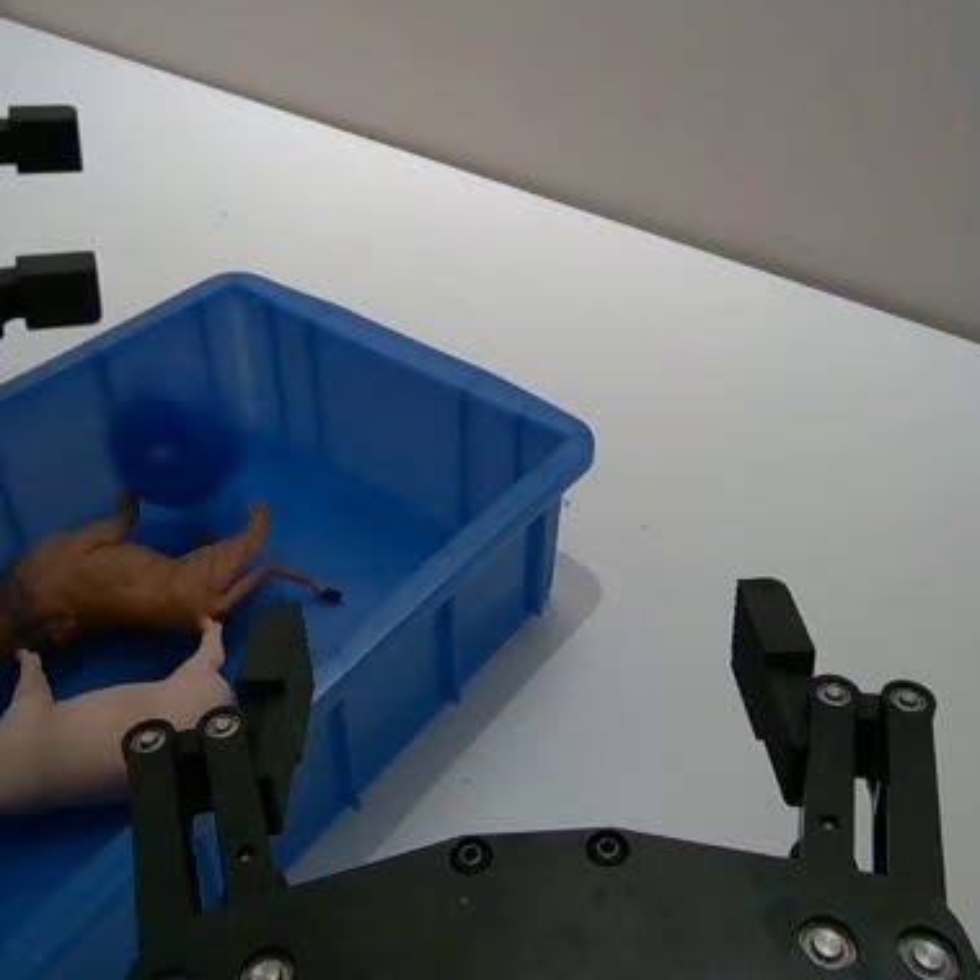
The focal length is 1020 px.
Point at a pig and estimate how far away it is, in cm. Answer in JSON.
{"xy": [42, 748], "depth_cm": 27.7}
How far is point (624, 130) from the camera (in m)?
0.593
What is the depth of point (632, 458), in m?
0.438
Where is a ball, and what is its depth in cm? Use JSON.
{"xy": [164, 443], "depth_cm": 37.0}
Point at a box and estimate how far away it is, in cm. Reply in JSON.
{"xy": [446, 417], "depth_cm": 36.8}
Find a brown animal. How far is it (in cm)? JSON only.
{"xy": [109, 585], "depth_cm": 32.9}
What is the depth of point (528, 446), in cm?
34.9
